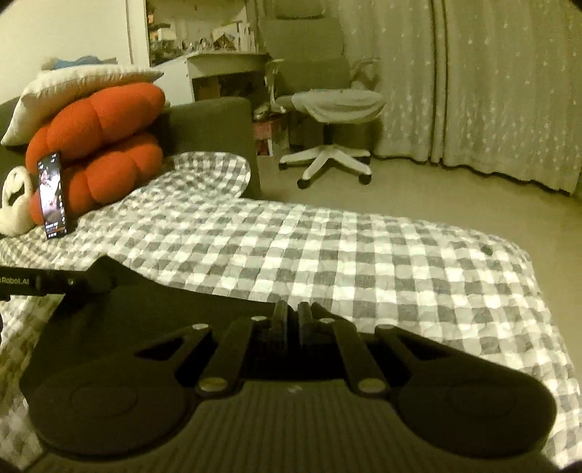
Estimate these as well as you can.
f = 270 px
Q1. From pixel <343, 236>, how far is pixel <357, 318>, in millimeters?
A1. 105 millimeters

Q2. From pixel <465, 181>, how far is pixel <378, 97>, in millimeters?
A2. 727 millimeters

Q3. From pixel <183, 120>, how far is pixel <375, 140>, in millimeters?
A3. 1311 millimeters

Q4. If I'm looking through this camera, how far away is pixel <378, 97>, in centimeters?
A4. 109 centimeters

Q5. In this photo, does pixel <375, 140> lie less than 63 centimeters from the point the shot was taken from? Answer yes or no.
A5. no

